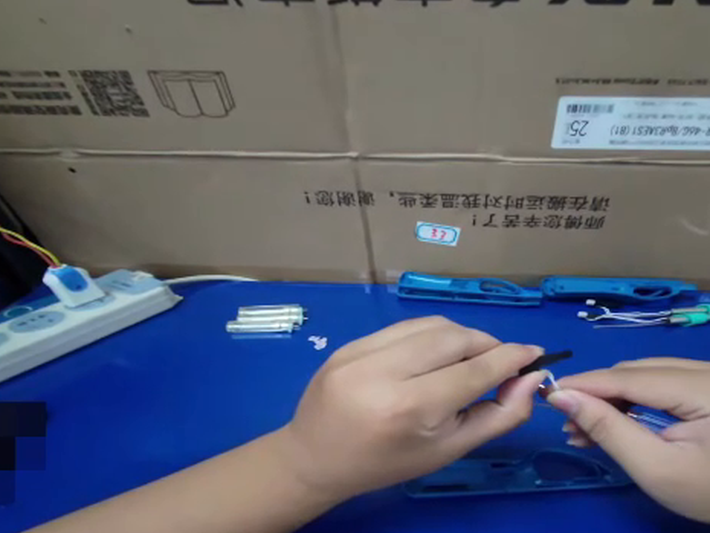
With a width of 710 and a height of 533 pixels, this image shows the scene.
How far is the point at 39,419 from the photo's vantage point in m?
0.390

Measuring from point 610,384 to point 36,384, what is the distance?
44.4cm

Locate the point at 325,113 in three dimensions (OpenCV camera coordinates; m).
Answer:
(-0.018, -0.157, 0.461)

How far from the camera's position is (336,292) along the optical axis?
57.0cm

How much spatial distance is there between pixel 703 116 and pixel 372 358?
390mm

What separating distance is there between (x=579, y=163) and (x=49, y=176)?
0.485 meters

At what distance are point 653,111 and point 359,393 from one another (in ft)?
1.271

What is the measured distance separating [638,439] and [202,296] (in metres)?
0.470

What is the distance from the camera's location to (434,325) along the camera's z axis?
0.207 meters

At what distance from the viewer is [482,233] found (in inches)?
19.46

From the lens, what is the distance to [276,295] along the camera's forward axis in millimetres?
558

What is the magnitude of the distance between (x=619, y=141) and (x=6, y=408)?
53.8 cm

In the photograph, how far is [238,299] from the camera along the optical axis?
0.549 m

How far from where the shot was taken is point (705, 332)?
0.395 metres

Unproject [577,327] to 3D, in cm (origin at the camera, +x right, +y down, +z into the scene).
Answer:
(20.7, 7.2, 42.8)

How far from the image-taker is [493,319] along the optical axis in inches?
18.01

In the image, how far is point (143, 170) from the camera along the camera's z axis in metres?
0.534

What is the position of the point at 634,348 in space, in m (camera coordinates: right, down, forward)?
(0.246, 0.091, 0.390)
